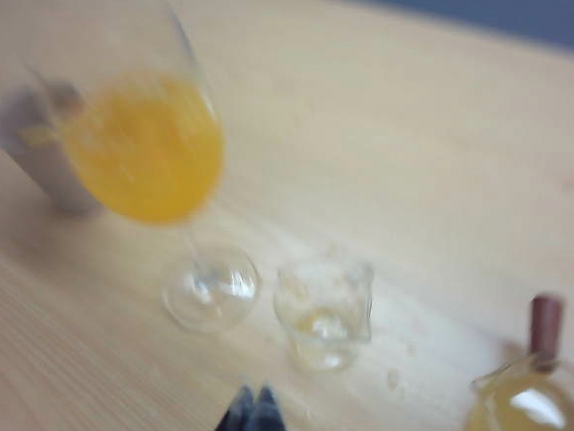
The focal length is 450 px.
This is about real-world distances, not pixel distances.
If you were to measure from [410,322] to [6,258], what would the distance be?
339mm

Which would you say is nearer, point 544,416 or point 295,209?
point 544,416

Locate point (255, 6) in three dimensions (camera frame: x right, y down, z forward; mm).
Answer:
(-43, -285, 619)

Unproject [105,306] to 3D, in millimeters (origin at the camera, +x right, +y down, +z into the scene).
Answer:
(-141, 71, 354)

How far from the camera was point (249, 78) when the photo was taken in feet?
1.710

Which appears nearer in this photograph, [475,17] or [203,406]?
[203,406]

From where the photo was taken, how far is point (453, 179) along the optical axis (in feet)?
1.312

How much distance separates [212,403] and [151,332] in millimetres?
73

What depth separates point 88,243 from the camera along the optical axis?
39.5 centimetres

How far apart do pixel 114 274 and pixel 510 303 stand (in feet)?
1.013

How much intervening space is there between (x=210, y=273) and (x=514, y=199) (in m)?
0.264

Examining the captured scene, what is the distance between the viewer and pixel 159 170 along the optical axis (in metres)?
0.212

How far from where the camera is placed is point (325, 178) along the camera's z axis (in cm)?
41.6

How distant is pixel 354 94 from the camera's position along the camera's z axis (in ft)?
1.595

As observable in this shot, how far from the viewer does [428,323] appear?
0.321 meters

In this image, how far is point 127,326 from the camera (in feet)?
1.119

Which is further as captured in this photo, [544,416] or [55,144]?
[55,144]

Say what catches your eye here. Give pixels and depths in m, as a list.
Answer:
- measuring cup (323, 306): 0.337 m
